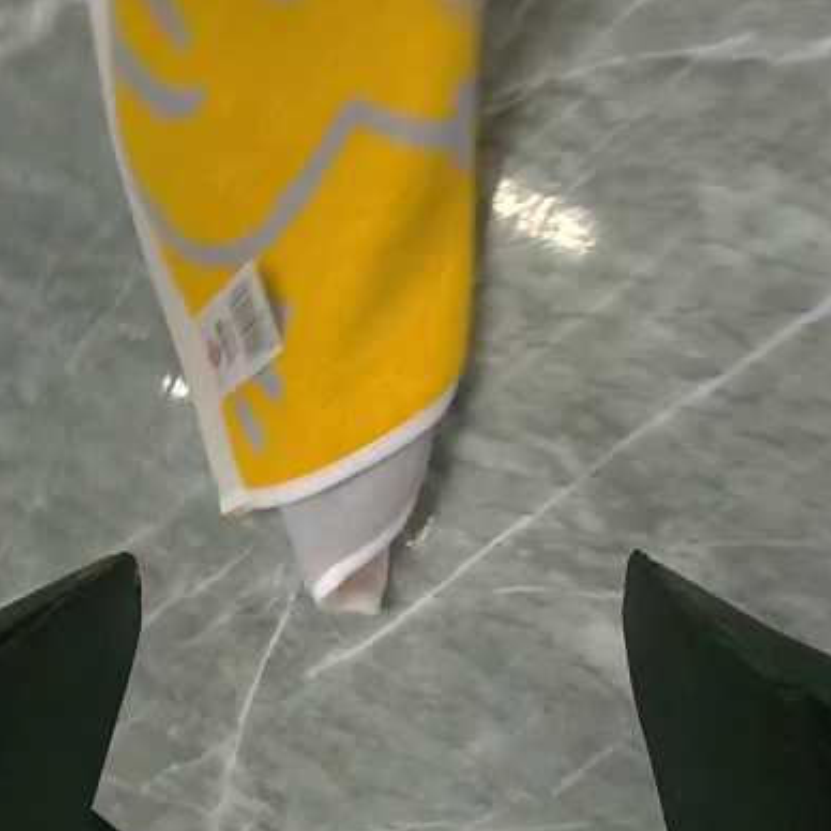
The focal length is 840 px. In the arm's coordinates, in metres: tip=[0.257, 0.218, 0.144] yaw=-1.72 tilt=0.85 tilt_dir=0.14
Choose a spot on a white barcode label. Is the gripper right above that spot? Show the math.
White barcode label: pixel (240, 328)
Going straight down, the gripper lands at: (520, 502)
Offset right in the picture ~ -0.084 m
Offset up in the picture ~ 0.055 m
Picture right, in the arm's axes = (cos(yaw), sin(yaw)) = (cos(-1.72), sin(-1.72)) = (-0.149, -0.989)
Picture up, in the arm's axes = (-sin(yaw), cos(yaw)) = (0.989, -0.149)
Move = offset right * picture right + offset up * picture up = -0.084 * (-0.149, -0.989) + 0.055 * (0.989, -0.149) = (0.067, 0.075) m
Goal = tip + move = (0.257, 0.218) + (0.067, 0.075) = (0.324, 0.293) m
Length of the move = sqrt(0.067**2 + 0.075**2) = 0.101 m
Lined up (within 0.02 m)? 0.101 >= 0.02, so no
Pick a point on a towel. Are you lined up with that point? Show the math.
Towel: pixel (292, 101)
Going straight down, the gripper lands at: (520, 502)
Offset right in the picture ~ -0.061 m
Offset up in the picture ~ 0.120 m
Picture right, in the arm's axes = (cos(yaw), sin(yaw)) = (cos(-1.72), sin(-1.72)) = (-0.149, -0.989)
Picture up, in the arm's axes = (-sin(yaw), cos(yaw)) = (0.989, -0.149)
Move = offset right * picture right + offset up * picture up = -0.061 * (-0.149, -0.989) + 0.120 * (0.989, -0.149) = (0.128, 0.042) m
Goal = tip + move = (0.257, 0.218) + (0.128, 0.042) = (0.385, 0.260) m
Length of the move = sqrt(0.128**2 + 0.042**2) = 0.135 m
Lined up (within 0.02 m)? 0.135 >= 0.02, so no
